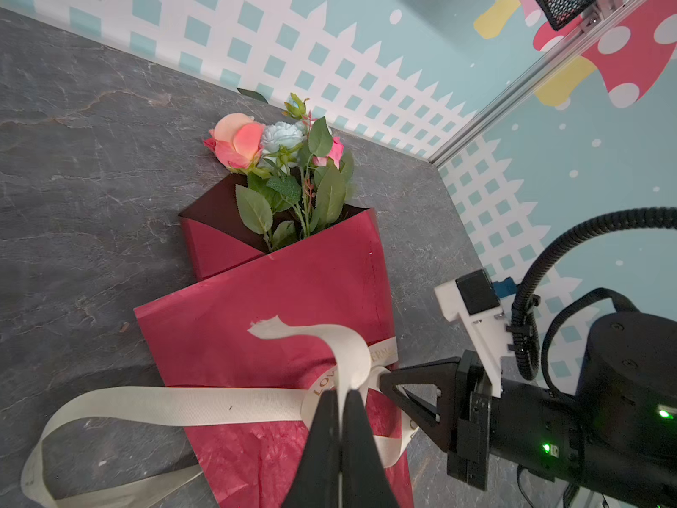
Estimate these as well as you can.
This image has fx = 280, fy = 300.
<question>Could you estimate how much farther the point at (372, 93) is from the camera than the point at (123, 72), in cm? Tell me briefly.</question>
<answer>By about 24.2 centimeters.</answer>
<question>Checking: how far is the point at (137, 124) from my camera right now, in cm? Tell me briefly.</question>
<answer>About 32.7 centimeters.</answer>
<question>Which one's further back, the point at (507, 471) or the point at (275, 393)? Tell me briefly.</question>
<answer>The point at (507, 471) is the more distant one.</answer>
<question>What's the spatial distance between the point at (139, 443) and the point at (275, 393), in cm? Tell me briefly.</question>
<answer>Approximately 10.4 centimeters.</answer>
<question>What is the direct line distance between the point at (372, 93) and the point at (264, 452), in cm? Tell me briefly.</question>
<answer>I get 59.6 centimeters.</answer>
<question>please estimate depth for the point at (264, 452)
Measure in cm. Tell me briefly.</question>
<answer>Somewhere near 24.3 centimeters.</answer>
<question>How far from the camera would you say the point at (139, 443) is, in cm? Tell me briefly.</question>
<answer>About 22.2 centimeters from the camera.</answer>
